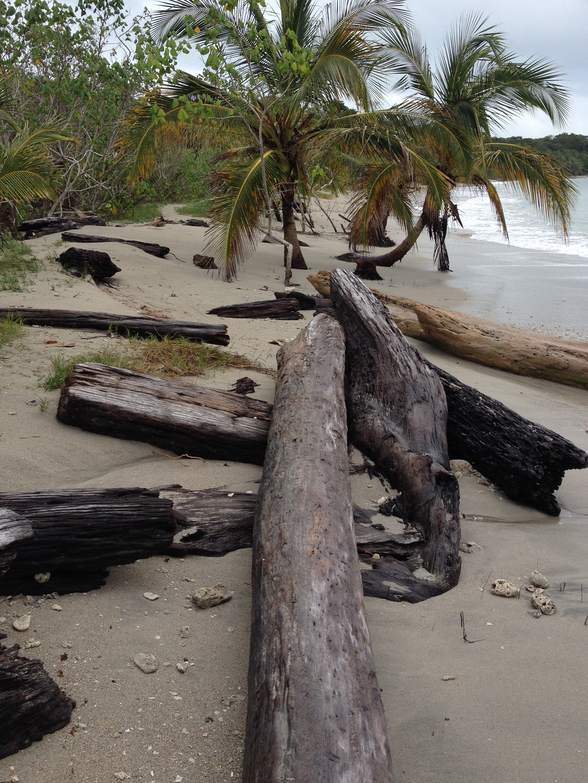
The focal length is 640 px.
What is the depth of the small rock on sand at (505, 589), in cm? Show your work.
Edge pixels: (491, 585), (519, 590)
Actual size ≈ 12.0 cm
Size in the image = √((519 − 491)² + (590 − 585)²) = 28 px
Depth = focal length × actual size ÷ size in the image = 640 × 12.0 ÷ 28 = 274.3 cm
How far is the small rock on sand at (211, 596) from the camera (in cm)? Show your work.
Edge pixels: (192, 602), (231, 591)
Actual size ≈ 15.0 cm
Size in the image = √((231 − 192)² + (602 − 591)²) = 41 px
Depth = focal length × actual size ÷ size in the image = 640 × 15.0 ÷ 41 = 234.1 cm
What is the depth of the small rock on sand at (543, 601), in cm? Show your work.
Edge pixels: (534, 589), (555, 613)
Actual size ≈ 12.6 cm
Size in the image = √((555 − 534)² + (613 − 589)²) = 32 px
Depth = focal length × actual size ÷ size in the image = 640 × 12.6 ÷ 32 = 252.0 cm
